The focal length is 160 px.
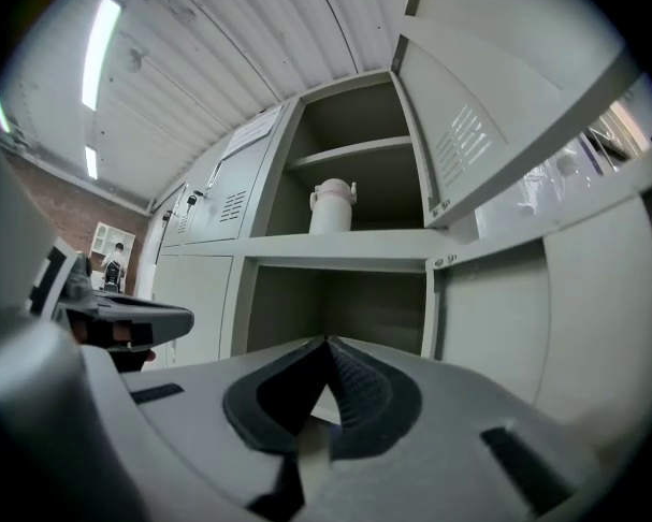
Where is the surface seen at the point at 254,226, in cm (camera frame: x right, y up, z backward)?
(-11.6, 5.6, -24.6)

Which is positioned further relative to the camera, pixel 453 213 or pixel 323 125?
pixel 323 125

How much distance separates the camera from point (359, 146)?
26.5 centimetres

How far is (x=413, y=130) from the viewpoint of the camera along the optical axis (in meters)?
0.168

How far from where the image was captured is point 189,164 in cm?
182.3

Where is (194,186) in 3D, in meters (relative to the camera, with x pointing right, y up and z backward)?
(-0.466, 0.264, -0.451)

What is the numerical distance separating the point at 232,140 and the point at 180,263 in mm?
418

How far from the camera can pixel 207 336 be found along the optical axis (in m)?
0.234

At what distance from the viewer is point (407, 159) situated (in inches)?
10.19

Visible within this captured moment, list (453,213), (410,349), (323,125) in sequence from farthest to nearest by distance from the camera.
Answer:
1. (410,349)
2. (323,125)
3. (453,213)

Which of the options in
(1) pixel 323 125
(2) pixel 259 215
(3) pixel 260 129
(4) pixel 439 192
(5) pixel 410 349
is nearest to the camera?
(4) pixel 439 192

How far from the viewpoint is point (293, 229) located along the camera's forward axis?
1.137 feet

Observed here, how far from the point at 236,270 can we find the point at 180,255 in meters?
0.285

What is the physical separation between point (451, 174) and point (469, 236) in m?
0.064

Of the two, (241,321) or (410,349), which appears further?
(410,349)

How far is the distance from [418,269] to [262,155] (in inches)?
13.99

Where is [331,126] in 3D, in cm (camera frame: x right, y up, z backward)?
(1.6, 39.1, -38.8)

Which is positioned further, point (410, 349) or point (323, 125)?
point (410, 349)

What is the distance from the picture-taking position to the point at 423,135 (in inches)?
6.26

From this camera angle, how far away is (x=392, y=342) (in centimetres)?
46.8

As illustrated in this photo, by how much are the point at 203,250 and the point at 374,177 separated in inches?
15.87

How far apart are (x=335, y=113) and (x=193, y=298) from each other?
572mm

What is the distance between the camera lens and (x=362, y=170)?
308mm
